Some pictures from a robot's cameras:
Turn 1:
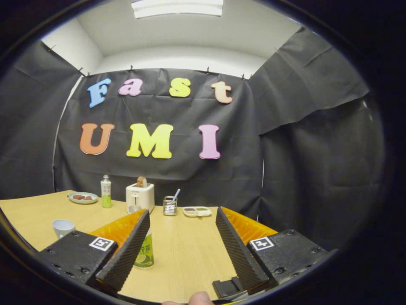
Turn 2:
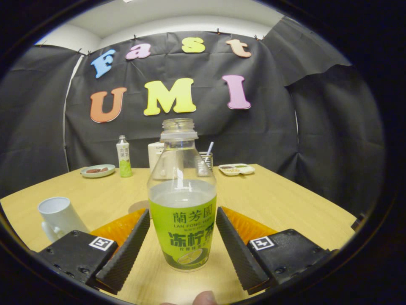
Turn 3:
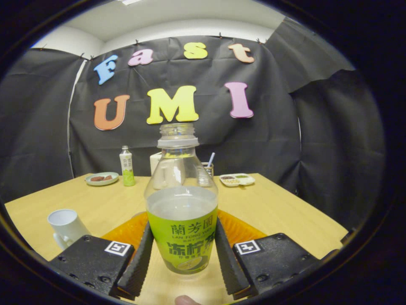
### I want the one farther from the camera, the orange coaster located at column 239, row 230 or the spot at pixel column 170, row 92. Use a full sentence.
In terms of distance to the camera, between the orange coaster located at column 239, row 230 and the spot at pixel column 170, row 92 the larger belongs to the spot at pixel column 170, row 92.

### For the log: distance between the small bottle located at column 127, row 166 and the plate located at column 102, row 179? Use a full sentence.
The direct distance between the small bottle located at column 127, row 166 and the plate located at column 102, row 179 works out to 20.9 centimeters.

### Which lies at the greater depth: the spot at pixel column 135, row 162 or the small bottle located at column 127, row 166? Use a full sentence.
Between the spot at pixel column 135, row 162 and the small bottle located at column 127, row 166, the greater distance from the camera belongs to the spot at pixel column 135, row 162.

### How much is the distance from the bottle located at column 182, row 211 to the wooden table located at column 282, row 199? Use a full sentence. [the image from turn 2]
The actual distance between the bottle located at column 182, row 211 and the wooden table located at column 282, row 199 is close to 35.0 centimeters.

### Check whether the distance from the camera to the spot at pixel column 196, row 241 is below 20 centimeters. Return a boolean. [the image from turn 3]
True

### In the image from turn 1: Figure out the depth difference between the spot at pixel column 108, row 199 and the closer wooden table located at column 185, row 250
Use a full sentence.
The difference in camera distance, the spot at pixel column 108, row 199 minus the wooden table located at column 185, row 250, is 26.9 centimeters.

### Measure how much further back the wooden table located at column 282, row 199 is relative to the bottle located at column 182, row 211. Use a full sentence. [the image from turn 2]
With the bottle located at column 182, row 211 set to zero depth, the wooden table located at column 282, row 199 sits at 22.2 centimeters.

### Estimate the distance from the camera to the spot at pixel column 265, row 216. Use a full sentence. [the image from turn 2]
Seen from the camera, the spot at pixel column 265, row 216 lies at a depth of 26.3 centimeters.

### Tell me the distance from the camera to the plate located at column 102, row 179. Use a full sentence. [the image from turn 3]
The plate located at column 102, row 179 appears at a camera distance of 59.1 centimeters.

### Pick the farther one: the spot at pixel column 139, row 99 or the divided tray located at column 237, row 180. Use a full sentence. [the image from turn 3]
Seen from the camera, of the spot at pixel column 139, row 99 and the divided tray located at column 237, row 180 the further one is the spot at pixel column 139, row 99.

